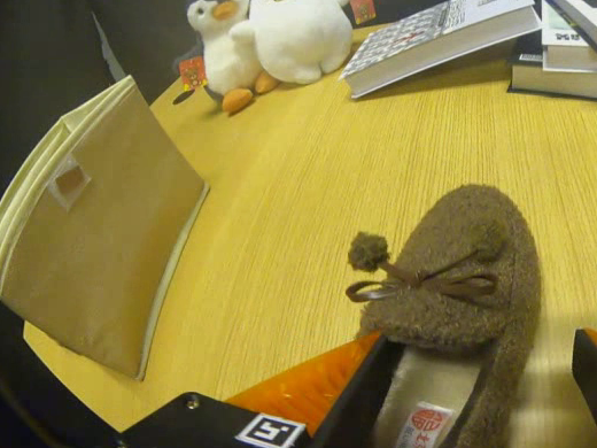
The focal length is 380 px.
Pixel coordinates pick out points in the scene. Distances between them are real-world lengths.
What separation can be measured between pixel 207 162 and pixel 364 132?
239 mm

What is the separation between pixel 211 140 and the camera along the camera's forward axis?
1.831 ft

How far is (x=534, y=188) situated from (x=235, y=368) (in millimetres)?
299

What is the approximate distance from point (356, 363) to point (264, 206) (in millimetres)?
279

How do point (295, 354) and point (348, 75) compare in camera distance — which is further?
point (348, 75)

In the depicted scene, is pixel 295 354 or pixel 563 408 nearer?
pixel 563 408

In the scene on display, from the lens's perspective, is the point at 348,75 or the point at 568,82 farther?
the point at 348,75

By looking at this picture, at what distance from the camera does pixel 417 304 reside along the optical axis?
6.43 inches

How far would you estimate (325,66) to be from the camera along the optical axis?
525mm

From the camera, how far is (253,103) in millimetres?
577

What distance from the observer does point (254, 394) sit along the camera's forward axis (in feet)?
0.379

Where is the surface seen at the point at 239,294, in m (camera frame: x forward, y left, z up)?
(0.339, 0.058, -0.071)

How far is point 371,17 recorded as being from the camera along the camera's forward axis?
1.721 ft

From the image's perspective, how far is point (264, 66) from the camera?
52.6cm

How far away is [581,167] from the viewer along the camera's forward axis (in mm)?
238

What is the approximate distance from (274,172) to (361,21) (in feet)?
1.089

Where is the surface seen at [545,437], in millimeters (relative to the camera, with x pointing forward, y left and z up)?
(150, -118, -148)

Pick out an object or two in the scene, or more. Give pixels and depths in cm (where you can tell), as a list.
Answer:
- tan cloth storage box [92,225]
- little penguin [224,41]: 51.5 cm
- round white toy [300,28]: 47.3 cm
